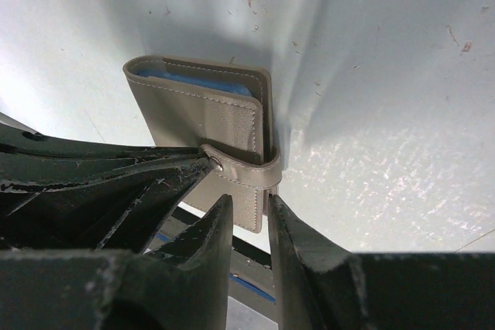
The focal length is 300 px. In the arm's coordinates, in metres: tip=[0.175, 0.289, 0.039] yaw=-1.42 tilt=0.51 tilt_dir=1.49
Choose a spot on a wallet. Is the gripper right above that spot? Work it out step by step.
Wallet: at (203, 99)
Spot straight below the gripper: (260, 185)
Error right in the image ≈ -0.030 m
Error up in the image ≈ 0.045 m
Image right, in the arm's axes = (cos(yaw), sin(yaw)) = (cos(-1.42), sin(-1.42)) = (0.150, -0.989)
Image up, in the arm's axes = (-sin(yaw), cos(yaw)) = (0.989, 0.150)
Move = error right × image right + error up × image up = -0.030 × (0.150, -0.989) + 0.045 × (0.989, 0.150) = (0.040, 0.036) m
New position = tip + move = (0.175, 0.289) + (0.040, 0.036) = (0.215, 0.325) m
Length of the move = √(0.040² + 0.036²) = 0.054 m
Lined up (within 0.02 m)? 0.054 ≥ 0.02, so no
